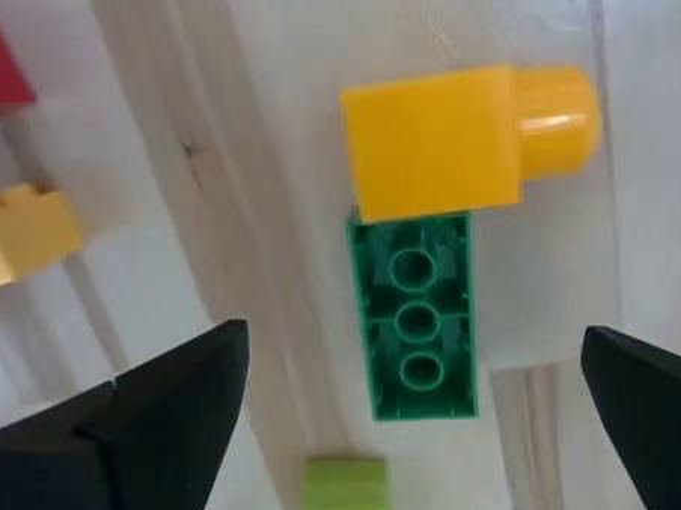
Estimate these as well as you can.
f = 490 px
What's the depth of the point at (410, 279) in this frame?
I'd say 5.2 in.
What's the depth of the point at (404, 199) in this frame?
I'd say 4.5 in.
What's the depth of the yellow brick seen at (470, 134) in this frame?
I'd say 4.2 in.
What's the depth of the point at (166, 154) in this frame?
I'd say 6.0 in.
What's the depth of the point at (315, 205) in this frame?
I'd say 6.0 in.
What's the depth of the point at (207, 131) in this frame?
I'd say 5.8 in.
